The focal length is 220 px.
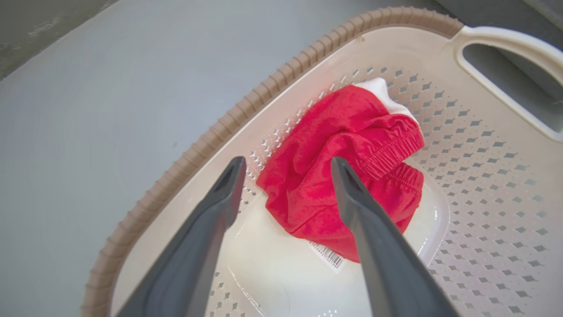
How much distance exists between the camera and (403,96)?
0.185m

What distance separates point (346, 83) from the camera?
17.7 cm

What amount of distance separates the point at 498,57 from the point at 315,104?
27.4 centimetres

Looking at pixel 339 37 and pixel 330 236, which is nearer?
pixel 339 37

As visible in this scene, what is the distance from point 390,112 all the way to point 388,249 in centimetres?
11.7

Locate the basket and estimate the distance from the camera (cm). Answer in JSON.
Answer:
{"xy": [264, 95], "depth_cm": 12.0}

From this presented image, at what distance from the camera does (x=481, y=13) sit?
22.7 cm

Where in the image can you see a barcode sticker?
(328, 256)

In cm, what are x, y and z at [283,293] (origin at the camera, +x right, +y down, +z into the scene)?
(0.4, 15.6, 23.1)

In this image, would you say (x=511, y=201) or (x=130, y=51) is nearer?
(x=511, y=201)

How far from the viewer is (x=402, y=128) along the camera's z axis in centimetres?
14.8

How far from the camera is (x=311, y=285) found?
0.235 m

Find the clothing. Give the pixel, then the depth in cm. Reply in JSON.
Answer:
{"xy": [352, 145], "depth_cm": 15.2}

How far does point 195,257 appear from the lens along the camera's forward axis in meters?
0.061

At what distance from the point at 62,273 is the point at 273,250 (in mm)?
236

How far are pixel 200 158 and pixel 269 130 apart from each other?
60 millimetres

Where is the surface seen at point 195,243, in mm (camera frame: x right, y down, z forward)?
(-25, 28, 63)

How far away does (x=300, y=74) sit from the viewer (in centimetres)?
13.2

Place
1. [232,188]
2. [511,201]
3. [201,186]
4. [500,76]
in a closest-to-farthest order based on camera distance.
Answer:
[232,188]
[201,186]
[511,201]
[500,76]

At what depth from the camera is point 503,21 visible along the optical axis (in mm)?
215
